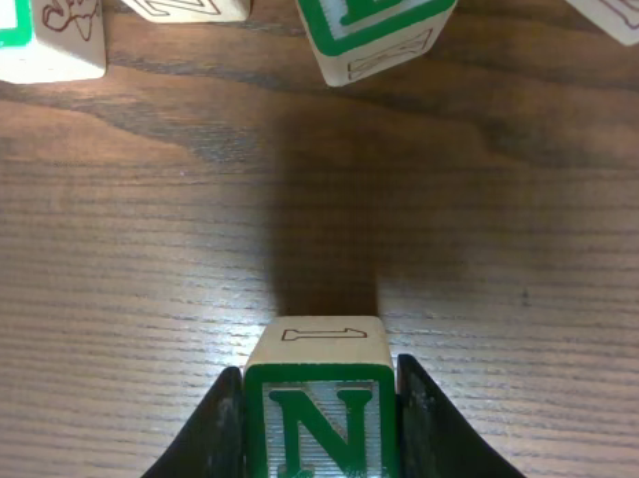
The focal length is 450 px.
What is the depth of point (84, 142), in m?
0.130
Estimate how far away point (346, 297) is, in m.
0.128
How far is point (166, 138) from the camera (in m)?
0.127
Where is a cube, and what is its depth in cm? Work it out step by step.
Pixel: (319, 371)
Edges: (246, 403), (395, 403)
Apparent size = 395 - 246 = 149 px
Real size ~ 2.8 cm
Depth = focal length * real size / apparent size = 450 * 2.8 / 149 = 8.5 cm
